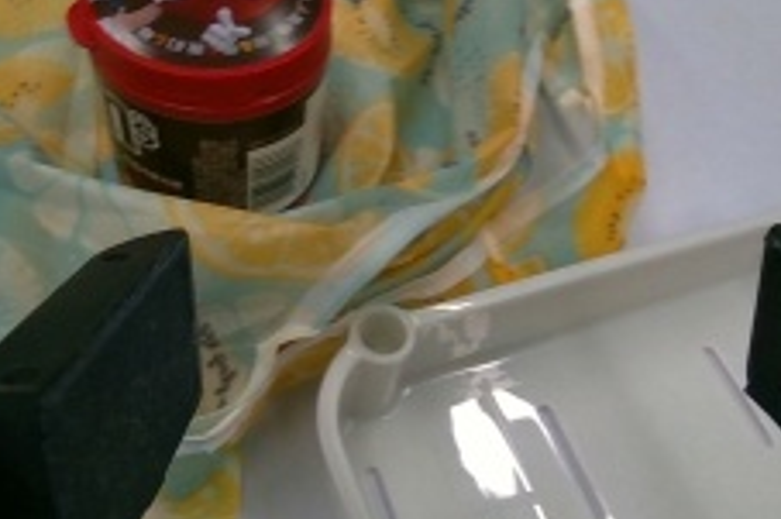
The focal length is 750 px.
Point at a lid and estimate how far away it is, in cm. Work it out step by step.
Position in the image: (201, 8)
Edge pixels: (70, 17), (328, 17)
Apparent size = 328 - 70 = 258 px
True size: about 6.4 cm
Distance from the camera = focal length * true size / apparent size = 750 * 6.4 / 258 = 18.6 cm
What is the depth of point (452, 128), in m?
0.230
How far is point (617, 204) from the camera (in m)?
0.236
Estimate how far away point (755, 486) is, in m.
0.222
